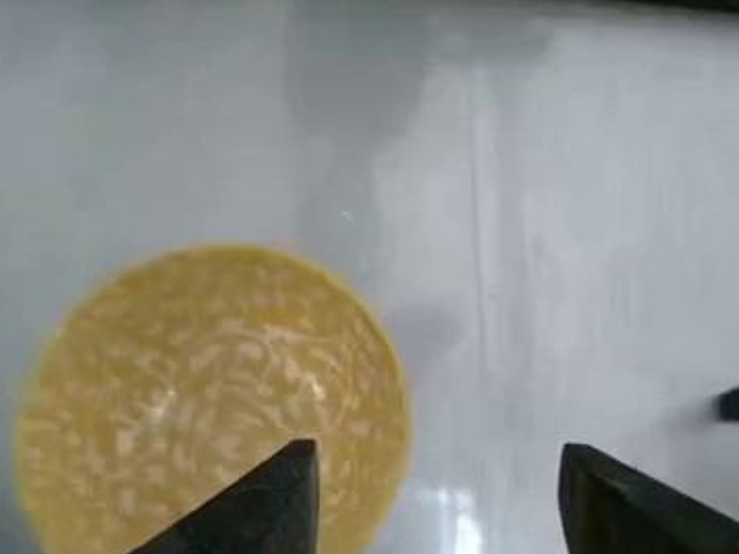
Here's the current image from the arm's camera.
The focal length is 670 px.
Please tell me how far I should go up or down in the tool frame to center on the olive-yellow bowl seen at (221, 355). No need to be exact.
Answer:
1 in down.
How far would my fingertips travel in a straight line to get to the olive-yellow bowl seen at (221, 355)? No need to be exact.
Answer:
Roughly 6 in.
